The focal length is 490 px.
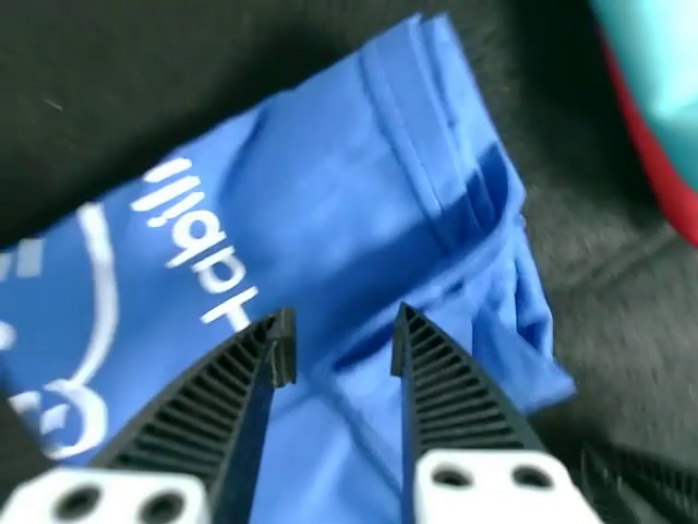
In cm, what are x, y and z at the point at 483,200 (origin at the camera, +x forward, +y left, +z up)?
(15.9, -4.7, 1.8)

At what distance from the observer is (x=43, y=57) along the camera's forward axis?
0.181 meters

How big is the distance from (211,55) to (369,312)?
0.105 meters

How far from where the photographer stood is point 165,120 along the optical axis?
0.176 meters

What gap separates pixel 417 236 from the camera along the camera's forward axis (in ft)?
0.537

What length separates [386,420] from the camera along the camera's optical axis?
0.544 feet

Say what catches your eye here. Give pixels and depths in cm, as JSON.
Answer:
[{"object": "blue shirt", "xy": [326, 217], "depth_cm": 16.8}]

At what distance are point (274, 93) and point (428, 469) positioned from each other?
0.137 meters

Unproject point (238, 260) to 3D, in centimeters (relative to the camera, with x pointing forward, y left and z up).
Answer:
(17.2, 3.4, -0.2)

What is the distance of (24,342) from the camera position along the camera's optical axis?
0.588ft

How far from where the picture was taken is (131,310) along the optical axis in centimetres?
17.6

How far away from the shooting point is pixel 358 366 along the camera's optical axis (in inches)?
6.40

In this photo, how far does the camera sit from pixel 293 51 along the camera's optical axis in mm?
172

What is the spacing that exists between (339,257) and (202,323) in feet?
0.175

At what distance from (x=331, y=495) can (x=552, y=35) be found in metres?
0.170
